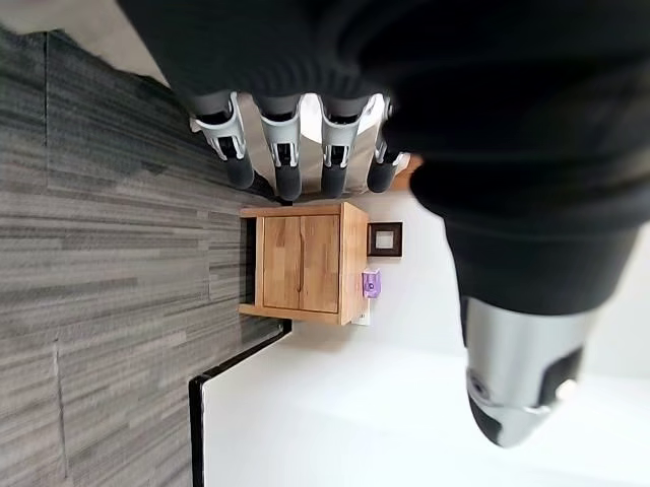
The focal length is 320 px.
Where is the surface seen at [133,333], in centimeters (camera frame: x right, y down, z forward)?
(-49.1, 17.6, 79.2)

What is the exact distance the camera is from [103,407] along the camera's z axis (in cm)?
72.9

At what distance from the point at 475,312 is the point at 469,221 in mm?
34

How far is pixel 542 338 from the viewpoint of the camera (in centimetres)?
8.6

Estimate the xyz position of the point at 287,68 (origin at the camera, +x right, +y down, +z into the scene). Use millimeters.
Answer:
(-10, -43, 71)

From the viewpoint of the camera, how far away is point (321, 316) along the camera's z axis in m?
1.042

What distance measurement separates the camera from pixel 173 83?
8.5 centimetres

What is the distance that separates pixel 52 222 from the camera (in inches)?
24.46

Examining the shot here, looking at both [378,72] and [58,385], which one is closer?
[378,72]

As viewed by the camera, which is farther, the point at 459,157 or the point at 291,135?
the point at 291,135

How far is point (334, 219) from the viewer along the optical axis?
1.015m

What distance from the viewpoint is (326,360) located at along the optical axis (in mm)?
1161

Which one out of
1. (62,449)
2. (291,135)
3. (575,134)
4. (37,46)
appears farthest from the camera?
(62,449)

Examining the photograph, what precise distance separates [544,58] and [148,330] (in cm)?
95.7

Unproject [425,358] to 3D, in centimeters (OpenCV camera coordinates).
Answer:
(35.0, 36.0, 119.0)

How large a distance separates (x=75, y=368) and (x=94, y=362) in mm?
40

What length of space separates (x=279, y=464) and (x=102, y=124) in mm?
946

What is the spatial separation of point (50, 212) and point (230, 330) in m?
0.636

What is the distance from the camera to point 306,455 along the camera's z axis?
0.847 meters

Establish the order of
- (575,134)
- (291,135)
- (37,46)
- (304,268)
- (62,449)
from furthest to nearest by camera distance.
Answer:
(304,268)
(62,449)
(37,46)
(291,135)
(575,134)

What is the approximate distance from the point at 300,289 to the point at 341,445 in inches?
18.68

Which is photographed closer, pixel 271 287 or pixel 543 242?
pixel 543 242

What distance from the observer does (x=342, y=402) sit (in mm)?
873
